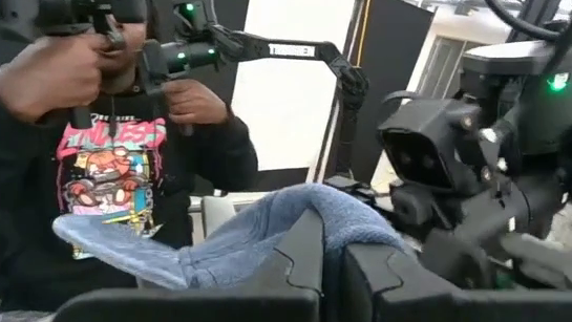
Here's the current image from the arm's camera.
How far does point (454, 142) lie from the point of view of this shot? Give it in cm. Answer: 19.3 cm
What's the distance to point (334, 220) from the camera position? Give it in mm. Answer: 91 mm
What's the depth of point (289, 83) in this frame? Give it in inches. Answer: 99.9 in
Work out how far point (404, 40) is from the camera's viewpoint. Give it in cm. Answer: 284.4 cm
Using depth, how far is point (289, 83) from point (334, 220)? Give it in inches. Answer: 99.1 in
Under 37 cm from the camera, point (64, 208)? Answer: No
